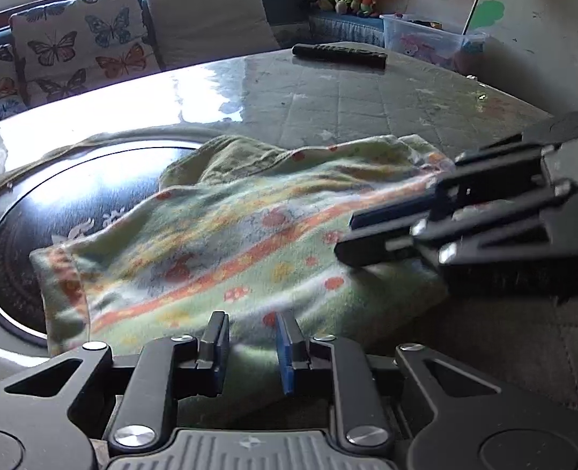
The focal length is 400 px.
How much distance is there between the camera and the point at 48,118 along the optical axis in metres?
0.442

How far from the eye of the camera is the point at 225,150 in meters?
0.320

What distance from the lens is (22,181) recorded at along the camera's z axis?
32.3cm

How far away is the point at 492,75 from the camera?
1.543 meters

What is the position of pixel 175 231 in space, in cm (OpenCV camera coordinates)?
(-6.8, -0.2, 23.4)

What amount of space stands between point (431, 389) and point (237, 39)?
1990 millimetres

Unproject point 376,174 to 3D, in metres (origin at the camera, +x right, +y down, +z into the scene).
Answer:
(0.069, -0.047, 0.307)

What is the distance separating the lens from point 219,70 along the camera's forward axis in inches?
22.82

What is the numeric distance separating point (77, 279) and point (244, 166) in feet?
0.496

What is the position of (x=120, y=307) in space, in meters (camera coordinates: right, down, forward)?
(-0.086, 0.038, 0.190)

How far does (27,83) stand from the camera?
1.338 m

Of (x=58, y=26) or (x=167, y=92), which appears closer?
(x=167, y=92)

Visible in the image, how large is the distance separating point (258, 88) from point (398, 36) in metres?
1.381

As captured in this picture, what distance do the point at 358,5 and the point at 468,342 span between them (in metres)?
2.147

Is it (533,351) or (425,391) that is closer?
(425,391)

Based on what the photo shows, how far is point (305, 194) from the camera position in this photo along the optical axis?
0.883ft

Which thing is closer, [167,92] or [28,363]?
[28,363]

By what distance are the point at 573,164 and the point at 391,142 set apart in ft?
0.687

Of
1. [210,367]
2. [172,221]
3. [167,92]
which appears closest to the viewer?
[210,367]

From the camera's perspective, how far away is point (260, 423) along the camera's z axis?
15.5 centimetres

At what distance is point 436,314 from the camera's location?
21.5cm

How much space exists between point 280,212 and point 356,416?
0.606 ft

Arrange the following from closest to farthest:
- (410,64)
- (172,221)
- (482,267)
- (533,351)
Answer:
(482,267) < (533,351) < (172,221) < (410,64)
